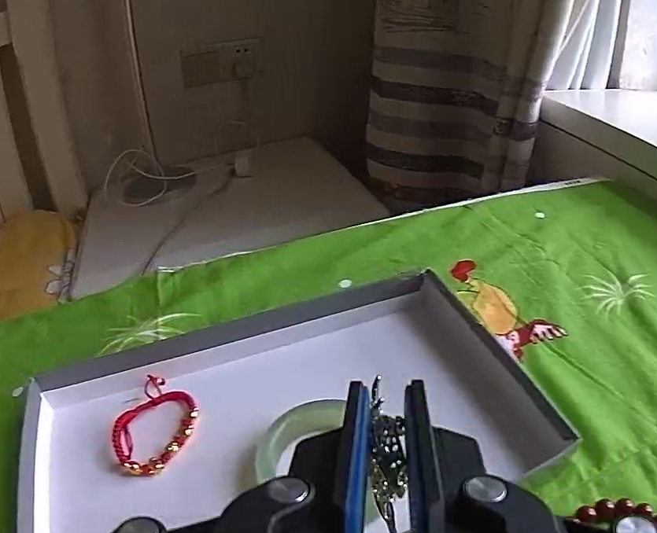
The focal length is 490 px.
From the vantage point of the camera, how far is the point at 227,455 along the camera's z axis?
259mm

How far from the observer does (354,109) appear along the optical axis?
3.645 feet

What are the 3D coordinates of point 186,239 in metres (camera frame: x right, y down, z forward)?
(-0.229, -0.044, 0.755)

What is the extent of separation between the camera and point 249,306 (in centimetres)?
37.3

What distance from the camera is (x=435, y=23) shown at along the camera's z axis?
0.72 m

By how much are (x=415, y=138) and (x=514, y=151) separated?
222 millimetres

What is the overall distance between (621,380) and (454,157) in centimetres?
61.3

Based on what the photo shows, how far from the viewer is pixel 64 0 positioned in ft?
2.49

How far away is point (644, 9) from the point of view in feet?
1.99

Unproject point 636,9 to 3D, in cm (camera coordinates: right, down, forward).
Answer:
(49.3, -43.6, 60.2)

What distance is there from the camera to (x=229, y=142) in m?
1.05

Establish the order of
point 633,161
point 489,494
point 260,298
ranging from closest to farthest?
point 489,494 < point 260,298 < point 633,161

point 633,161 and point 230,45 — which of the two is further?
point 230,45

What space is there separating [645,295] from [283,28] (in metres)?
0.90

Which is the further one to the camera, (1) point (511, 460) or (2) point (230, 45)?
(2) point (230, 45)

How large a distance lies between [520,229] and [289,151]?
68.0 centimetres

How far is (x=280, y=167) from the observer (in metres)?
0.95

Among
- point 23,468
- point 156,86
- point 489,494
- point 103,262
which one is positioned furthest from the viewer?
point 156,86

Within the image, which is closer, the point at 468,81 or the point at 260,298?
the point at 260,298

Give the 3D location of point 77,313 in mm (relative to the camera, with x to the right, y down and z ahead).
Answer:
(-217, 38, 377)

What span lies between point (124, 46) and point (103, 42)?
67 mm

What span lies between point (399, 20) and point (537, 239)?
1.681 feet

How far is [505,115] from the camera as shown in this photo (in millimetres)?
618
